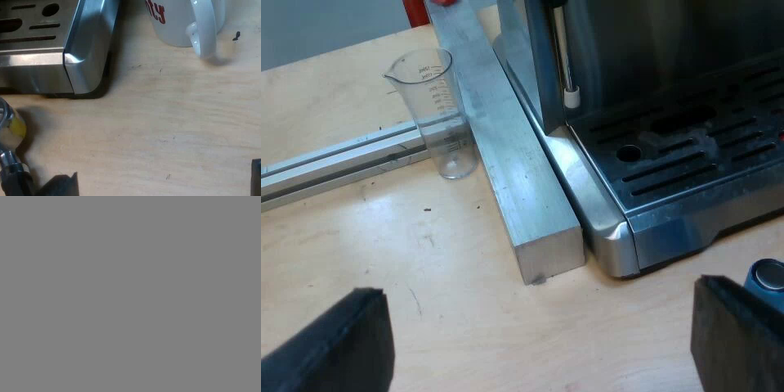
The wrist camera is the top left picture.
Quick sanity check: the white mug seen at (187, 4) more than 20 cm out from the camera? yes
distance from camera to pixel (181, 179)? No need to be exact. 29 cm
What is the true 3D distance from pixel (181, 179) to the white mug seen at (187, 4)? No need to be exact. 16 cm
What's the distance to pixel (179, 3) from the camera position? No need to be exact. 32 cm
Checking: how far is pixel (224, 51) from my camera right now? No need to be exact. 35 cm
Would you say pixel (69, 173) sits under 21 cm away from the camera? no
